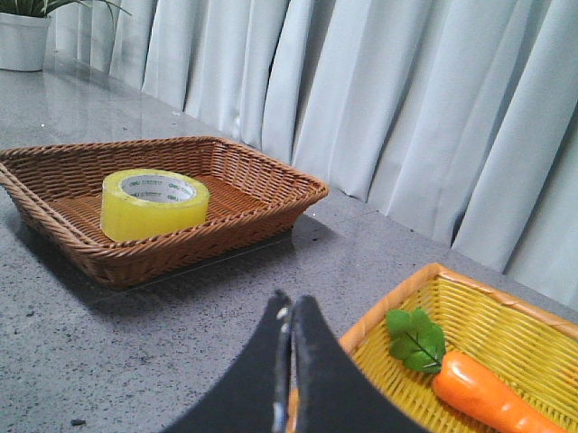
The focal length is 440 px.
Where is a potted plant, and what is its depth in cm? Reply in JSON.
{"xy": [24, 20], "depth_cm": 101.0}
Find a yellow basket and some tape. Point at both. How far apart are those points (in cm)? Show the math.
Yellow basket: pixel (525, 343), depth ≈ 40.3 cm
Tape: pixel (147, 202), depth ≈ 43.9 cm
Gap in the image plane ≈ 37.6 cm
Depth gap = 43.9 - 40.3 = 3.6 cm
Straight-line distance = sqrt(gap in the image plane^2 + depth gap^2) = sqrt(37.6^2 + 3.6^2) = 37.8 cm
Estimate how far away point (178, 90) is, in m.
1.06
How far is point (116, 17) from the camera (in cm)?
119.4
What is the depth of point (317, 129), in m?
0.80
